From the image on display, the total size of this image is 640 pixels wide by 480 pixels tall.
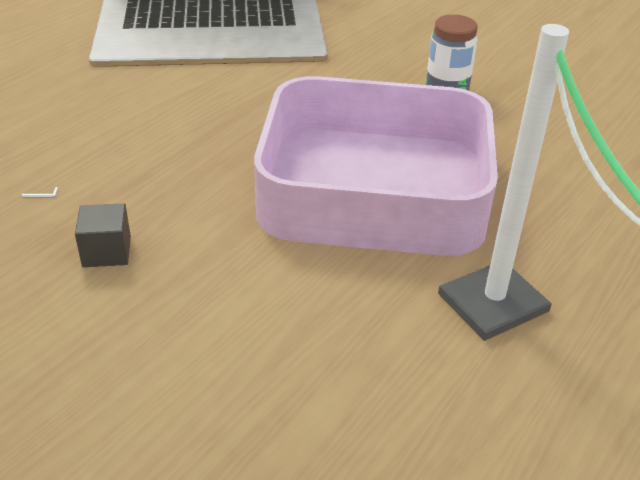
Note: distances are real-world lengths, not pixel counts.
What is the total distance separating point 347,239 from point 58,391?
0.331 metres

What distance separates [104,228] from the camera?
0.824 metres

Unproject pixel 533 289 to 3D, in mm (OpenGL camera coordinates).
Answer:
(214, -50, -818)

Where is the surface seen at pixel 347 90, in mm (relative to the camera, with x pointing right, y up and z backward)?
(34, 185, -1013)

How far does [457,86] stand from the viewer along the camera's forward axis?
1.101 metres

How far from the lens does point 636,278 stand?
857 mm

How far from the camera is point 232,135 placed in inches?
41.09

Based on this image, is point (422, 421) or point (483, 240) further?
point (483, 240)

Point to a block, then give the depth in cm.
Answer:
[103,235], 82.2 cm

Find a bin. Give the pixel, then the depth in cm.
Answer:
(376, 155), 101.2 cm

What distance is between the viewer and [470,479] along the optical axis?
0.666 metres

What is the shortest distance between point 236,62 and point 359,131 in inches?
9.79

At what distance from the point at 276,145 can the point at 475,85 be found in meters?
0.337

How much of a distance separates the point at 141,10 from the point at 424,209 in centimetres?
67.6

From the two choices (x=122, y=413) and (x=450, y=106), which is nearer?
(x=122, y=413)

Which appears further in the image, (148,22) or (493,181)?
(148,22)

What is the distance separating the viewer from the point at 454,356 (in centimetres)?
76.7

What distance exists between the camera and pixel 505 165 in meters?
1.008

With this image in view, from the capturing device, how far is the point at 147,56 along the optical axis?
1173 millimetres
